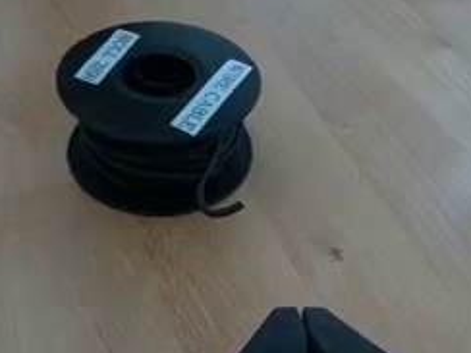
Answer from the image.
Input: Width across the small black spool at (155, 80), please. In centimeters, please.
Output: 5.1 cm
